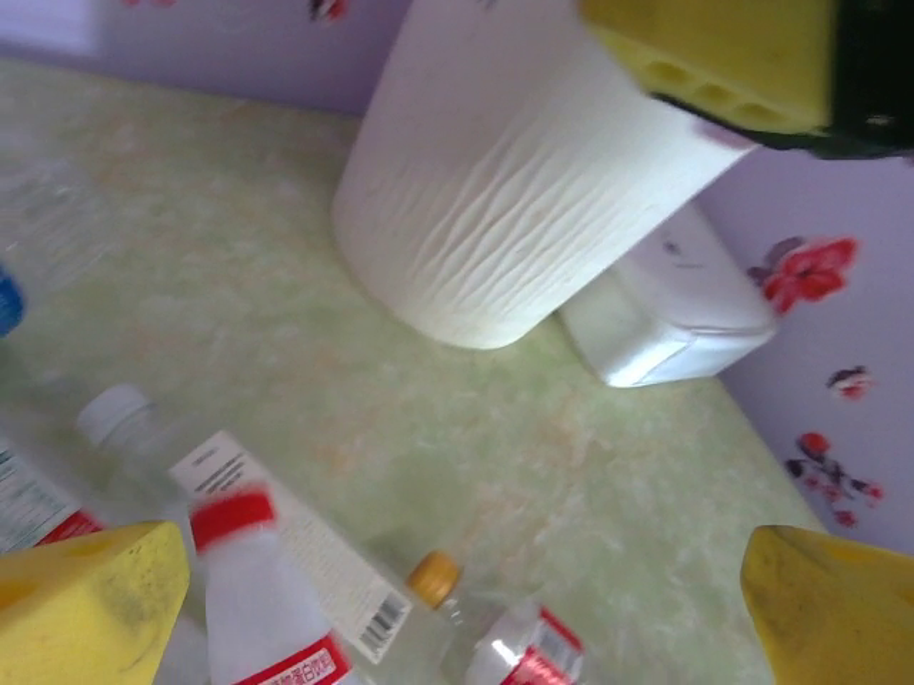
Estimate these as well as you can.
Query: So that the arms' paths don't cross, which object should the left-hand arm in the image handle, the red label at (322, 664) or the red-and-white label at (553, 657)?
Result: the red label
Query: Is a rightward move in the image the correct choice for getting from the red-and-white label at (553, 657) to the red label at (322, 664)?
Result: no
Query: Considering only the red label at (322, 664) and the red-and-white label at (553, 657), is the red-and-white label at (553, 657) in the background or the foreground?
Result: the background
